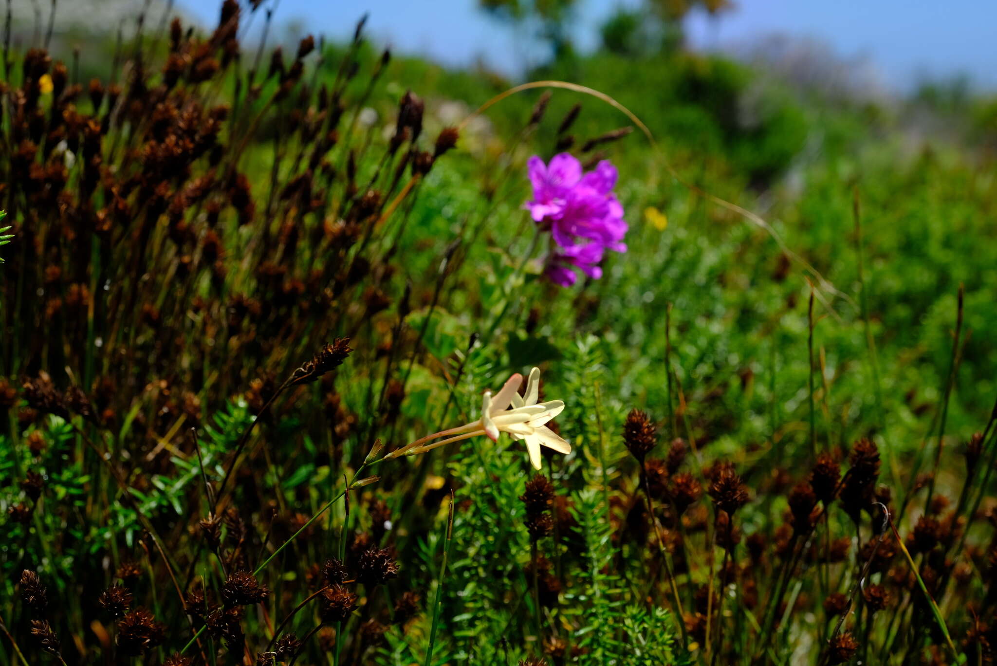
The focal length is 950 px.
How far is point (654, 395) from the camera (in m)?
0.676
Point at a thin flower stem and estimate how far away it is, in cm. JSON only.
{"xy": [294, 536], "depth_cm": 32.3}
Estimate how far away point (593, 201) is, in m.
0.531
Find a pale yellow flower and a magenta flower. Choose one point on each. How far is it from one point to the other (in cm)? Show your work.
Pale yellow flower: at (505, 422), depth ≈ 31.8 cm
Magenta flower: at (576, 214), depth ≈ 53.9 cm
Gap across the image ≈ 10.5 cm
Depth gap = 53.9 − 31.8 = 22.1 cm
Straight-line distance = √(gap across the image² + depth gap²) = √(10.5² + 22.1²) = 24.5 cm
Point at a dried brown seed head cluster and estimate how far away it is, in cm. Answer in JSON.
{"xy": [323, 362], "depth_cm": 33.3}
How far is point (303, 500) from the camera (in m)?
0.526
